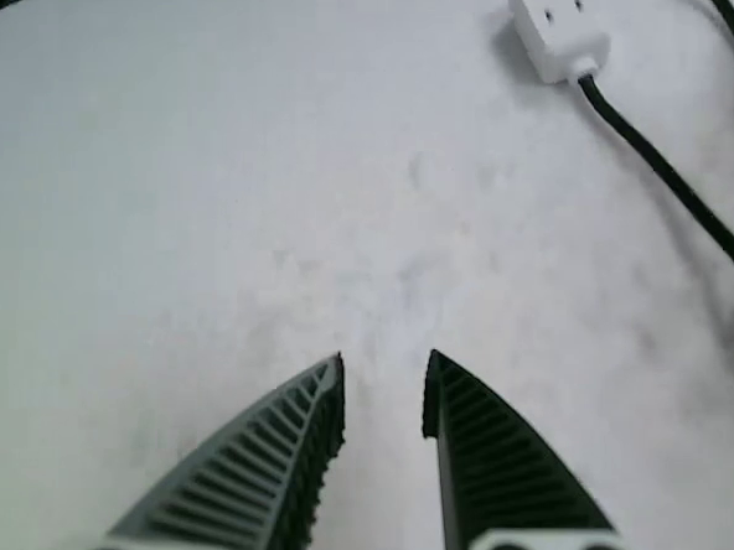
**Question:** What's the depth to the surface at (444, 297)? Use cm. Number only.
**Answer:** 17.7

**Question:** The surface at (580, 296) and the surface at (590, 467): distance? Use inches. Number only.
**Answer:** 1.9

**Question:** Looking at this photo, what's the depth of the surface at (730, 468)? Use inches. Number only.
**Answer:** 5.5

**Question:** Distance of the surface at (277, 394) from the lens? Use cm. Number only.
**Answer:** 11.2

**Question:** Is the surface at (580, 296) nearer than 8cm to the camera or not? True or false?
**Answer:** false

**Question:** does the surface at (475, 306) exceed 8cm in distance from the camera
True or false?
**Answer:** true

